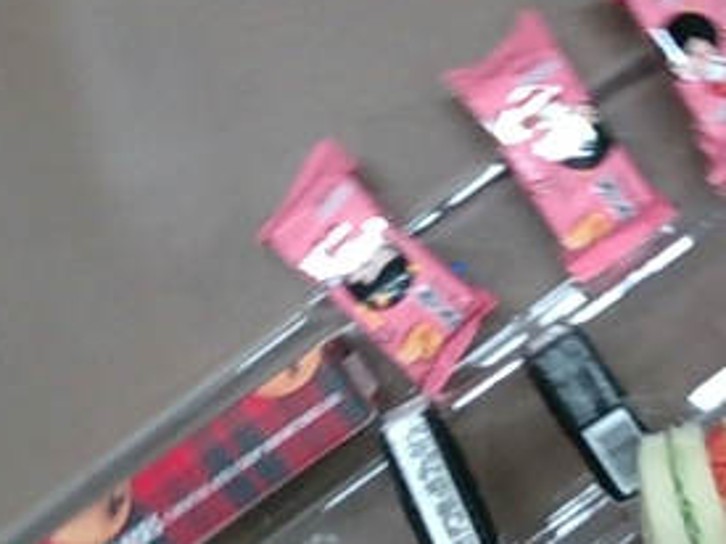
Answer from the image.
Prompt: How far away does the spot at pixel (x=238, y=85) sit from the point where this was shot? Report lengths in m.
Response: Roughly 0.570m

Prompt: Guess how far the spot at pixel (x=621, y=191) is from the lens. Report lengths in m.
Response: Roughly 0.484m

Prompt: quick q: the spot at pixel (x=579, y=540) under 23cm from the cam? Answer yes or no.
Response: No

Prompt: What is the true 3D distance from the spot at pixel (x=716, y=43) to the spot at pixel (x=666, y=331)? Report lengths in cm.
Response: Roughly 15.4cm

